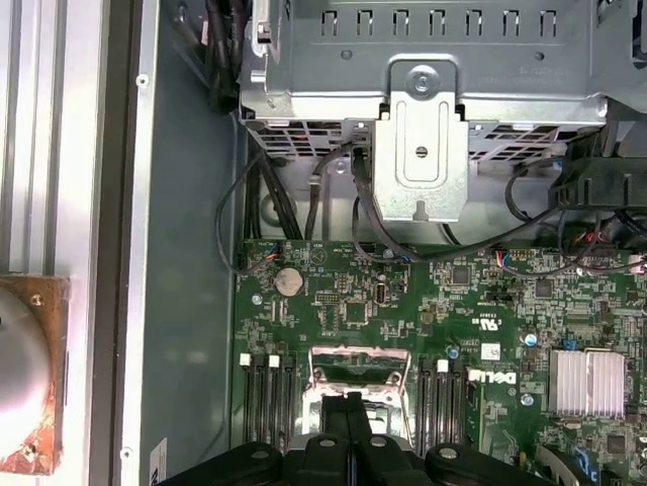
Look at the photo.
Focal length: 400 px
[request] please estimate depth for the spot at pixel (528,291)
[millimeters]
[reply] 283
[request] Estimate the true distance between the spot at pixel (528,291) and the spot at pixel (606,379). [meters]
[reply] 0.076
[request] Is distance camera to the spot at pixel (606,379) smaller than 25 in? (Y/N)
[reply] Y.
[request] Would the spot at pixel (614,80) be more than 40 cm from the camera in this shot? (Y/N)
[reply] N.
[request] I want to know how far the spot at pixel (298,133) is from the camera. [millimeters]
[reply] 243
